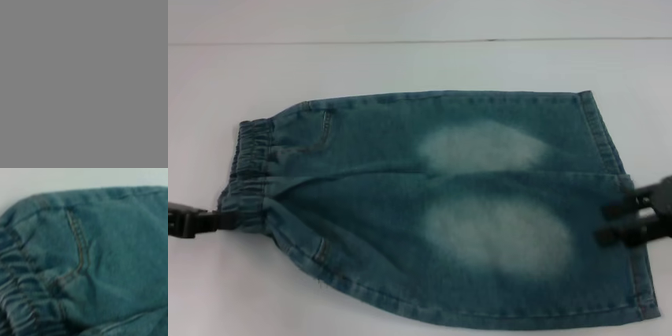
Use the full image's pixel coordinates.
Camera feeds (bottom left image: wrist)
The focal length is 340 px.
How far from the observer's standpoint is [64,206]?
34.1 centimetres

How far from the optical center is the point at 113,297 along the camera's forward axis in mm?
289

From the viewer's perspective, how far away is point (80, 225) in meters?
0.34

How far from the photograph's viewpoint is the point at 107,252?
0.33 metres

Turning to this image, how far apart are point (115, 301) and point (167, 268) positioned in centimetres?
10.3

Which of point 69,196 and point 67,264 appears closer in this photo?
point 67,264

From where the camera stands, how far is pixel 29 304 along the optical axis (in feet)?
0.79

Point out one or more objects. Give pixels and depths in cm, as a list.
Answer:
- ruffled waistband [24,314]: 23.5 cm

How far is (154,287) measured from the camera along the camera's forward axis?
33.4cm

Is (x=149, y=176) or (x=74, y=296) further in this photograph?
(x=149, y=176)

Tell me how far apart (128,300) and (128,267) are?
0.151 feet

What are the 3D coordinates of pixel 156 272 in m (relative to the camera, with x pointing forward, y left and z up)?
(0.352, -0.076, -0.021)

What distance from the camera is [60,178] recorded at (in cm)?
37.6

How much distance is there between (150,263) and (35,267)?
5.50 inches

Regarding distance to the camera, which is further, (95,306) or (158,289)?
(158,289)

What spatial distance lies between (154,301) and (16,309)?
14.3 centimetres

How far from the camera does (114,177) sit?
1.415 feet

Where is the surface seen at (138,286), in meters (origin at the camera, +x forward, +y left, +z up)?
(0.326, -0.053, -0.033)
